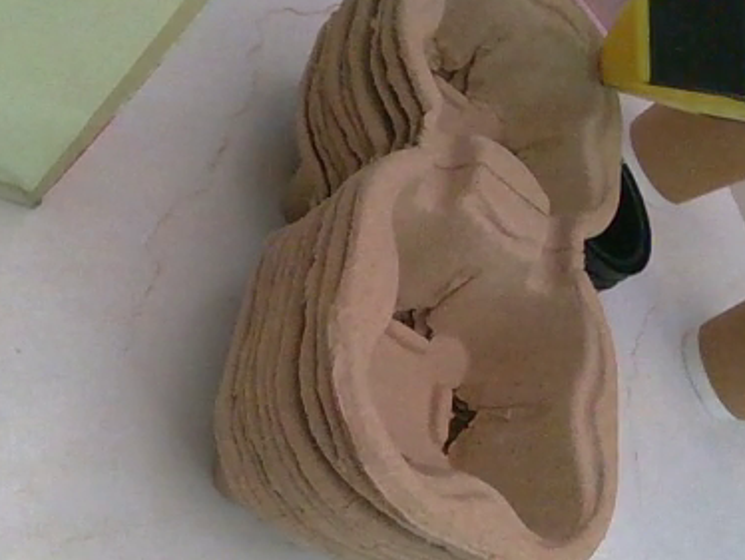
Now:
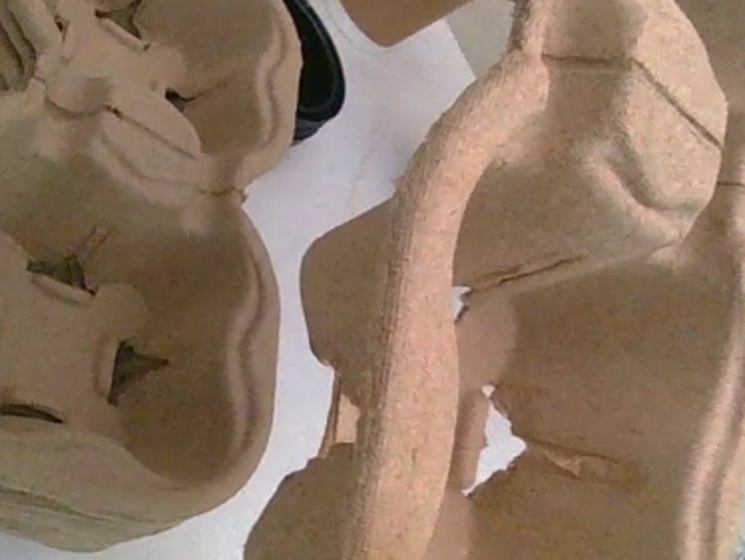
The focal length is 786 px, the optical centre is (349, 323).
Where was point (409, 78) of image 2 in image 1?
[692, 237]
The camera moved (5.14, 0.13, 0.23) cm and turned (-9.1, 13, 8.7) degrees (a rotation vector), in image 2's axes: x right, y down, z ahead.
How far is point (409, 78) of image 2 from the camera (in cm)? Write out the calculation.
Match in image 1: (692, 237)
Lens distortion: small
Corrected for the turn = (692, 237) rotated by (9.1, -13, -8.7) degrees = (479, 81)
Disparity in x = 479 - 409 = 70 px
Pixels from centre = 479 - 349 = 130 px
Depth = (focal length * move right - pixels from centre * move ahead) / disparity = (786 * 5.14 - 130 * 0.23) / 70 = (4040.04 - 29.9) / 70 = 4010.14 / 70 = 57.3 cm
